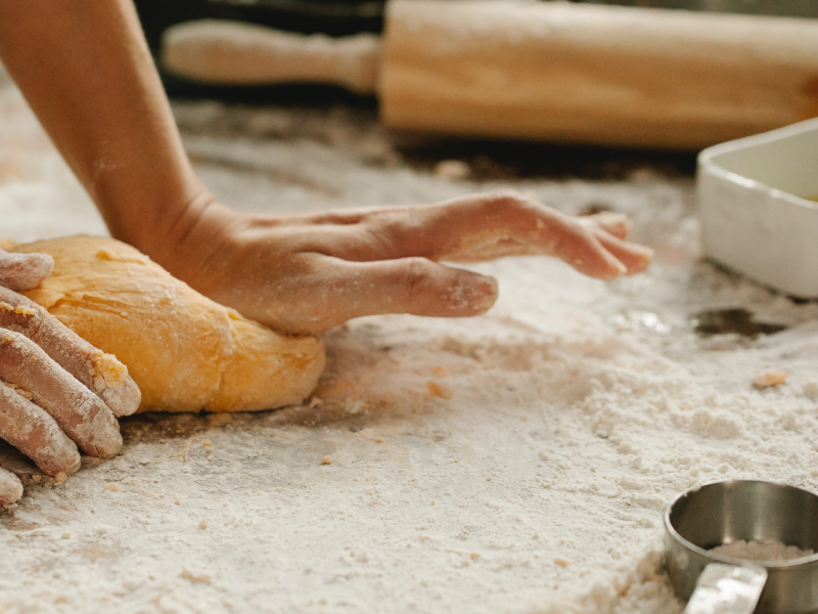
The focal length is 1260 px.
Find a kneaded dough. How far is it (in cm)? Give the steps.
Position in the image: (171, 332)
Edge pixels: (2, 246), (305, 396)
Size in pixels = sqrt((305 - 2)^2 + (396 - 246)^2) = 338 px
Real size ≈ 12.0 cm
Distance from the camera = focal length * real size / size in pixels = 1260 * 12.0 / 338 = 44.7 cm
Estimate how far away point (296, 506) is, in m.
0.403
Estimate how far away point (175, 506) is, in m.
0.402
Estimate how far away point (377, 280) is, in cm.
45.3
